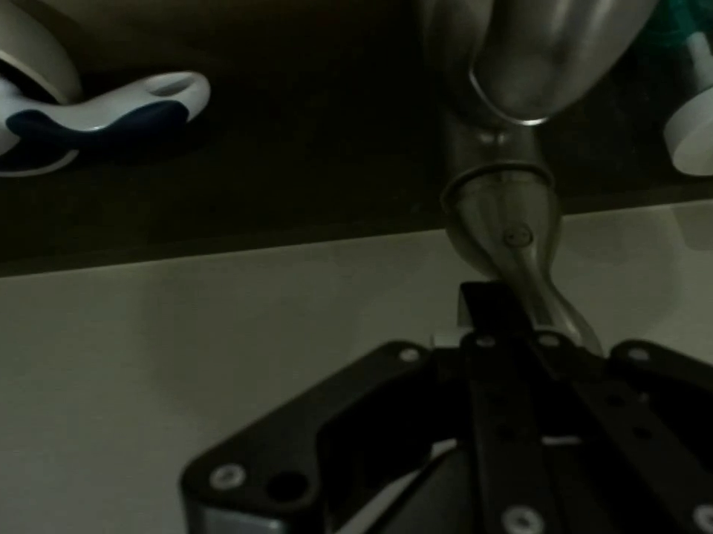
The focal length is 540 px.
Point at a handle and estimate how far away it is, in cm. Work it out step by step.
Pixel: (154, 104)
Edges: (100, 95), (108, 146)
Size in the image = sqrt((108 - 100)^2 + (146 - 95)^2) = 52 px
Real size ≈ 2.9 cm
Distance = focal length * real size / size in the image = 540 * 2.9 / 52 = 30.1 cm
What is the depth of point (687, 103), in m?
0.264
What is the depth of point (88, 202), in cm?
37.0
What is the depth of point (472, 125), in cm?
23.0
